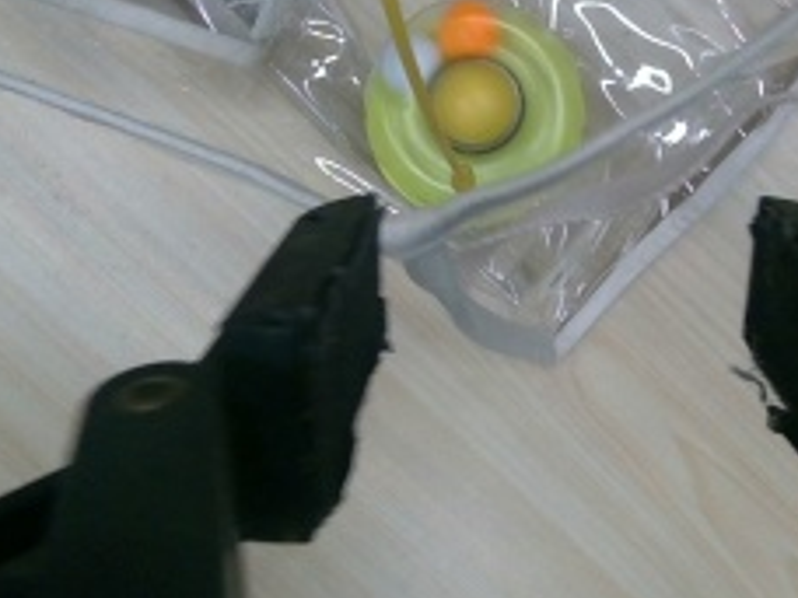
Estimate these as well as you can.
The orange ball at (467, 36) has a depth from the camera of 294 millimetres.
A gripper closing on the orange ball at (467, 36) needs an opening of about 23 millimetres.
